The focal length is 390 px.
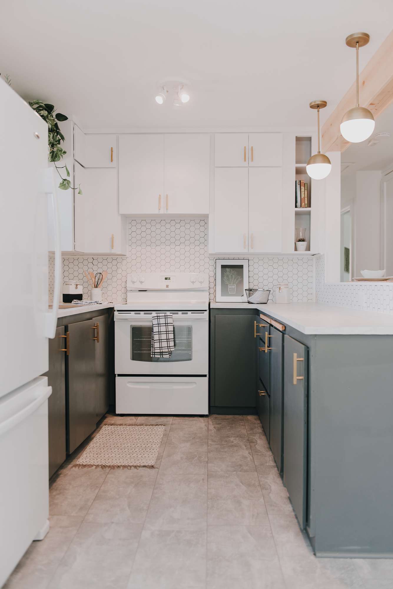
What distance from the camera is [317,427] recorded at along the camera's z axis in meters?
1.48

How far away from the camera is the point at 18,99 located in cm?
134

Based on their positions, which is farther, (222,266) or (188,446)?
(222,266)

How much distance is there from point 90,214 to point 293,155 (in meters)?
1.86

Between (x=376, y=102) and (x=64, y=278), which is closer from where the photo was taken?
(x=376, y=102)

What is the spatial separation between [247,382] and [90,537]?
1796mm

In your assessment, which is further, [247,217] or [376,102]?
[247,217]

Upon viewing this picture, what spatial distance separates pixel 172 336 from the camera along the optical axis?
309cm

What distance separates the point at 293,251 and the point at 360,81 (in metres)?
1.39

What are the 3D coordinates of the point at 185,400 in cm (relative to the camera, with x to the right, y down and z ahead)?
(-9, 86, 317)

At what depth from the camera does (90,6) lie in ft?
6.23

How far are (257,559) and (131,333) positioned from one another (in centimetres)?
196

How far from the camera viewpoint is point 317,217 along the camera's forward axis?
3.45 m

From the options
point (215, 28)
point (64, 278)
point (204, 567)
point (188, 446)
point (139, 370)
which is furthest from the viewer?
point (64, 278)

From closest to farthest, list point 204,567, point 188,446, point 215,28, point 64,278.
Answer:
point 204,567 → point 215,28 → point 188,446 → point 64,278

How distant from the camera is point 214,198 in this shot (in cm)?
346

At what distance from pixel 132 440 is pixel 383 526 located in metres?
1.68

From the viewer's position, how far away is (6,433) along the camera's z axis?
1258mm

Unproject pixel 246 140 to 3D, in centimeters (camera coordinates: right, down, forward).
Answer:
(44, -135, 343)

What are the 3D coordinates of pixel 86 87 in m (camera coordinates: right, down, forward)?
(-0.76, -1.44, 2.73)

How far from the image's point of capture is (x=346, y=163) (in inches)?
156

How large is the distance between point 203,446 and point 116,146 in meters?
2.59

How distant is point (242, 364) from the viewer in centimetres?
318
